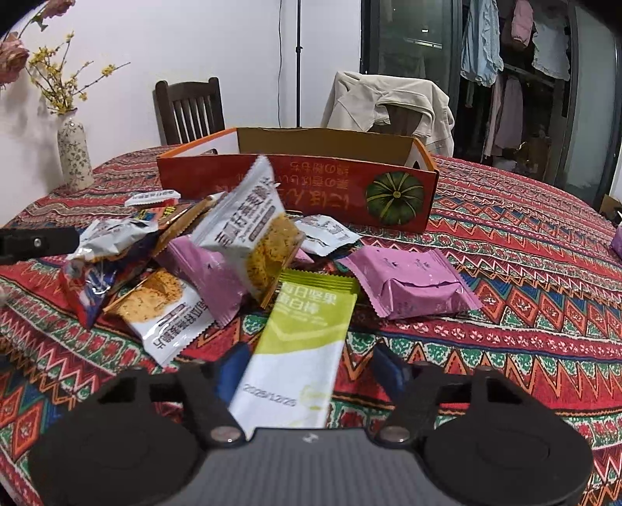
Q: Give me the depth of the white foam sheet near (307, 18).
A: I'd need a view that shows the white foam sheet, and this one doesn't.
Q: Find the patterned tablecloth and give the pixel.
A: (525, 241)
Q: How far is pixel (114, 215) from me, looking through this camera?
A: It's 33.6 centimeters away.
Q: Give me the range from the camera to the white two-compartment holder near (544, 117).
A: This photo doesn't show any white two-compartment holder.
Q: Determine whether pixel (285, 277) is located at a distance greater than 10 centimeters from the camera.
A: Yes.
